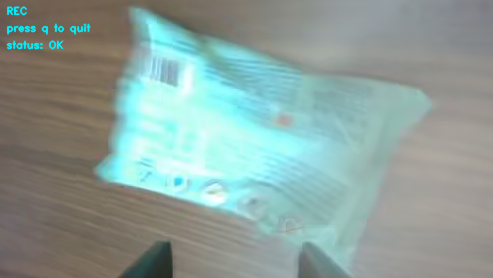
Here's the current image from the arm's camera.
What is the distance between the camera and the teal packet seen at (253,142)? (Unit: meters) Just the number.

0.155

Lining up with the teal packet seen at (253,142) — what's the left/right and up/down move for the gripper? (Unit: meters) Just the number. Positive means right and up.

[+0.008, +0.006]

